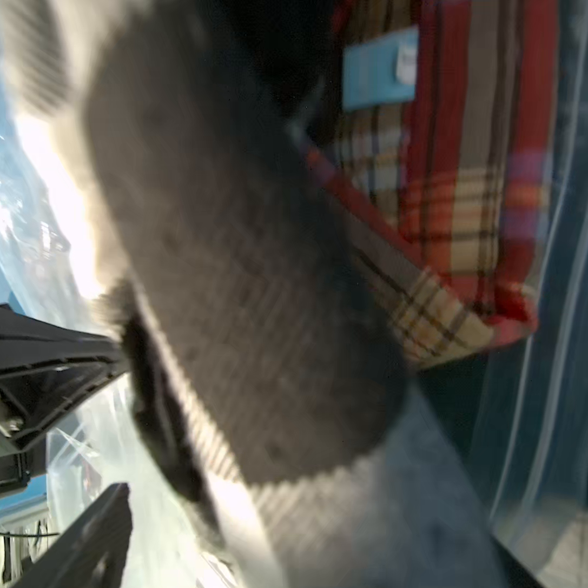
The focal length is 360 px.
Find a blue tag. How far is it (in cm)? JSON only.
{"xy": [378, 61], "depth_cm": 11.9}
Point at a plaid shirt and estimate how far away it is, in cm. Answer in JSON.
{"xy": [435, 180], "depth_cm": 10.6}
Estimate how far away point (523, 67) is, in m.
0.094
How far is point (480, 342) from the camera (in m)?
0.095
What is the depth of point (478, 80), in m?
0.100
